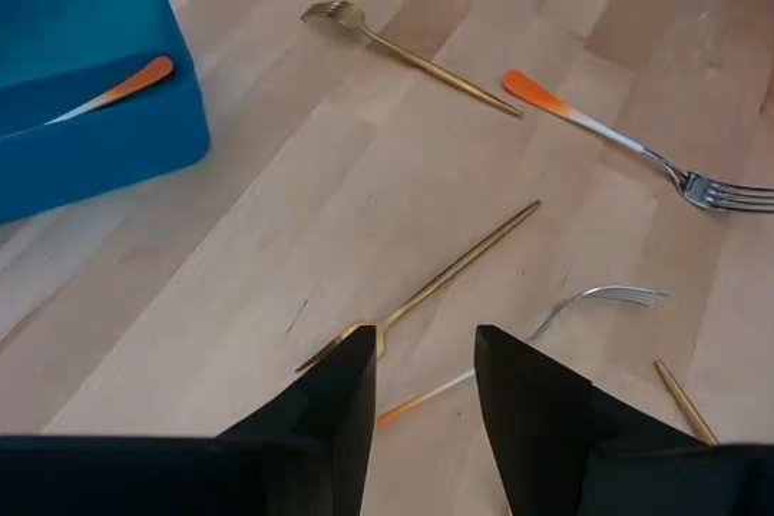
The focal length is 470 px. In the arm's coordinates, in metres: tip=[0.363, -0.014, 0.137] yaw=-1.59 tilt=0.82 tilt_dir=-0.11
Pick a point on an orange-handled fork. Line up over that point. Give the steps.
Orange-handled fork: at (710, 194)
Spot straight below the gripper: (374, 425)
Gap right in the picture ≈ 0.226 m
Gap up in the picture ≈ 0.148 m
Picture right, in the arm's axes = (cos(yaw), sin(yaw)) = (cos(-1.59), sin(-1.59)) = (-0.019, -1.000)
Picture up, in the arm's axes = (-sin(yaw), cos(yaw)) = (1.000, -0.019)
Move = gap right · picture right + gap up · picture up = 0.226 · (-0.019, -1.000) + 0.148 · (1.000, -0.019) = (0.144, -0.229) m
Goal = tip + move = (0.363, -0.014) + (0.144, -0.229) = (0.507, -0.243) m
Distance to move = √(0.144² + (-0.229)²) = 0.271 m
Already lined up (within 0.02 m)? 0.271 ≥ 0.02, so no
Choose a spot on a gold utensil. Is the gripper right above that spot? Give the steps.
Gold utensil: at (489, 241)
Spot straight below the gripper: (374, 425)
Gap right in the picture ≈ 0.069 m
Gap up in the picture ≈ 0.106 m
Picture right, in the arm's axes = (cos(yaw), sin(yaw)) = (cos(-1.59), sin(-1.59)) = (-0.019, -1.000)
Picture up, in the arm's axes = (-sin(yaw), cos(yaw)) = (1.000, -0.019)
Move = gap right · picture right + gap up · picture up = 0.069 · (-0.019, -1.000) + 0.106 · (1.000, -0.019) = (0.105, -0.071) m
Goal = tip + move = (0.363, -0.014) + (0.105, -0.071) = (0.468, -0.085) m
Distance to move = √(0.105² + (-0.071)²) = 0.127 m
Lined up (within 0.02 m)? 0.127 ≥ 0.02, so no
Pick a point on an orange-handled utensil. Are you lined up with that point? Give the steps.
Orange-handled utensil: at (152, 73)
Spot straight below the gripper: (374, 425)
Gap right in the picture ≈ -0.155 m
Gap up in the picture ≈ 0.226 m
Picture right, in the arm's axes = (cos(yaw), sin(yaw)) = (cos(-1.59), sin(-1.59)) = (-0.019, -1.000)
Picture up, in the arm's axes = (-sin(yaw), cos(yaw)) = (1.000, -0.019)
Move = gap right · picture right + gap up · picture up = -0.155 · (-0.019, -1.000) + 0.226 · (1.000, -0.019) = (0.229, 0.151) m
Goal = tip + move = (0.363, -0.014) + (0.229, 0.151) = (0.592, 0.137) m
Distance to move = √(0.229² + 0.151²) = 0.274 m
Lined up (within 0.02 m)? 0.274 ≥ 0.02, so no
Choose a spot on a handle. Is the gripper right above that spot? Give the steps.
Handle: at (522, 86)
Spot straight below the gripper: (374, 425)
Gap right in the picture ≈ 0.108 m
Gap up in the picture ≈ 0.235 m
Picture right, in the arm's axes = (cos(yaw), sin(yaw)) = (cos(-1.59), sin(-1.59)) = (-0.019, -1.000)
Picture up, in the arm's axes = (-sin(yaw), cos(yaw)) = (1.000, -0.019)
Move = gap right · picture right + gap up · picture up = 0.108 · (-0.019, -1.000) + 0.235 · (1.000, -0.019) = (0.233, -0.112) m
Goal = tip + move = (0.363, -0.014) + (0.233, -0.112) = (0.596, -0.126) m
Distance to move = √(0.233² + (-0.112)²) = 0.259 m
Lined up (within 0.02 m)? 0.259 ≥ 0.02, so no
